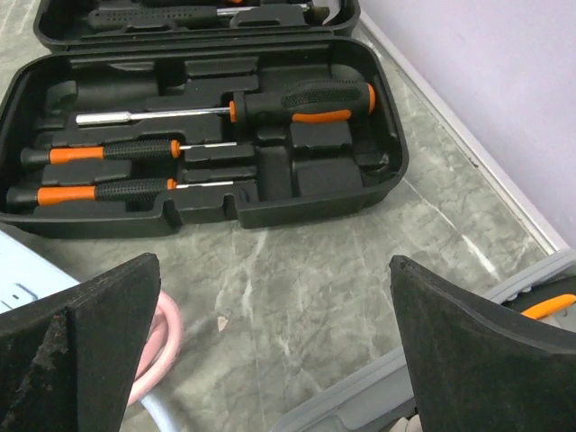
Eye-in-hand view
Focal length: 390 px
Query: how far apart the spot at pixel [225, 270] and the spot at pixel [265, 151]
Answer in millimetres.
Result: Around 84 mm, point to point.
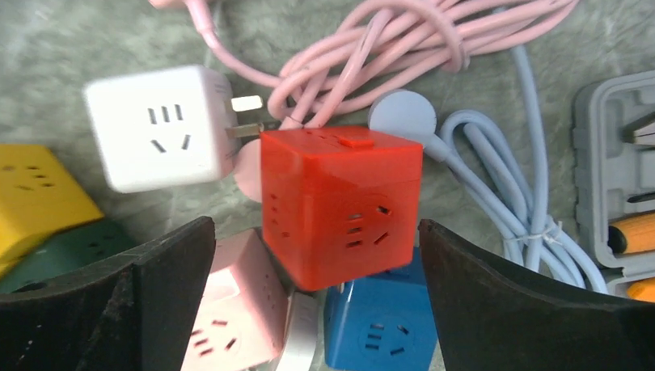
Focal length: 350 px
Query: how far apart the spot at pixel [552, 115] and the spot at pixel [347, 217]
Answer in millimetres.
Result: Around 172 mm, point to point.
